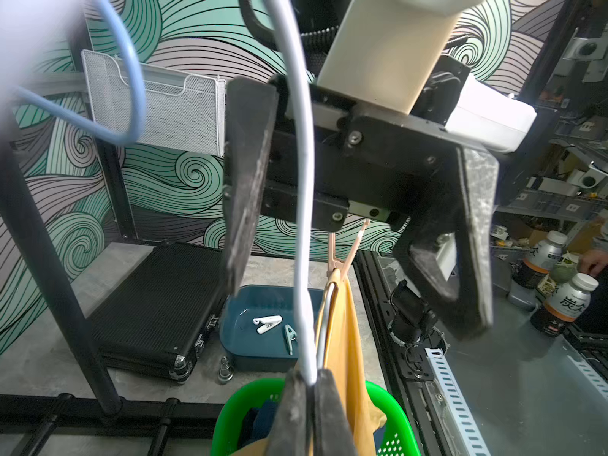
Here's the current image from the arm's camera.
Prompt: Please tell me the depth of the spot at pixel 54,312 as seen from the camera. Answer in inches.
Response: About 10.2 in

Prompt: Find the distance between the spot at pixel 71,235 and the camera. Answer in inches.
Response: About 23.6 in

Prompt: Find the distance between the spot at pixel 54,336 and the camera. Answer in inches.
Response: About 19.1 in

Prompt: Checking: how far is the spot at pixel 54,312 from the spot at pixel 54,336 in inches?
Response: About 13.3 in

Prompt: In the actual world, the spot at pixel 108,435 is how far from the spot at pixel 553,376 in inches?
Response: About 34.3 in

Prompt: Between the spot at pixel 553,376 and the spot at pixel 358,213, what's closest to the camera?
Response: The spot at pixel 358,213

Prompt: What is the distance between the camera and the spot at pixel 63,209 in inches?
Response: About 22.6 in

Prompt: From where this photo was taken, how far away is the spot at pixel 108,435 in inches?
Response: About 14.8 in

